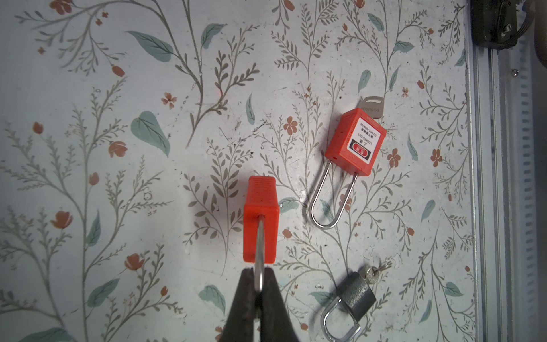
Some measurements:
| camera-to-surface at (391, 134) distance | 206 millimetres |
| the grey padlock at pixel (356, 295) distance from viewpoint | 178 millimetres |
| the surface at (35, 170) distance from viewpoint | 126 millimetres |
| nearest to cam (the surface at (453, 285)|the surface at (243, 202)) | the surface at (243, 202) |
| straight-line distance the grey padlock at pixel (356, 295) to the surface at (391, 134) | 157 millimetres |
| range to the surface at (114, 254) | 138 millimetres |
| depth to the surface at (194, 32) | 153 millimetres |
